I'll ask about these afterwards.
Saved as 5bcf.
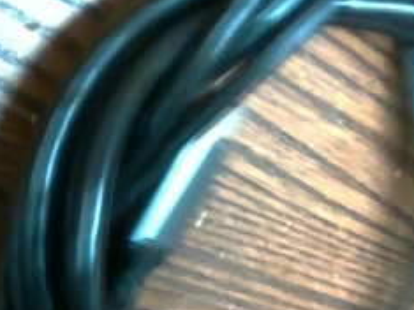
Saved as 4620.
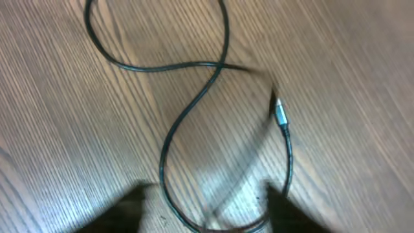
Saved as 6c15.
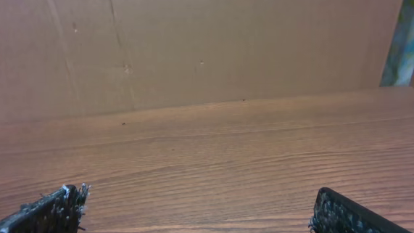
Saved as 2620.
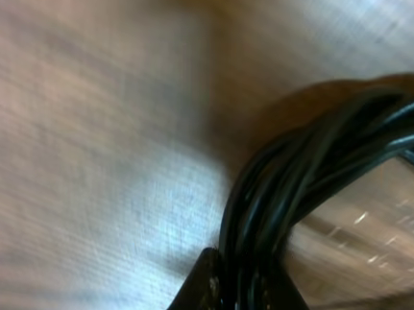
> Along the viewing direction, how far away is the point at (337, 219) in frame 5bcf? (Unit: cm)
13
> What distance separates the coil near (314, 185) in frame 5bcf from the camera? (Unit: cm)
12
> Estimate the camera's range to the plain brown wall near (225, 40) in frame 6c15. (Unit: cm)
57
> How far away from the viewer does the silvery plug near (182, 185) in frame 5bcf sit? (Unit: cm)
9
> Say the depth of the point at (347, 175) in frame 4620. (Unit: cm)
24
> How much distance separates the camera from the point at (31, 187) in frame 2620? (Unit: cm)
12
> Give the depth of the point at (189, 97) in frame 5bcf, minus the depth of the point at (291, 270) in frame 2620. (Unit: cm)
-3
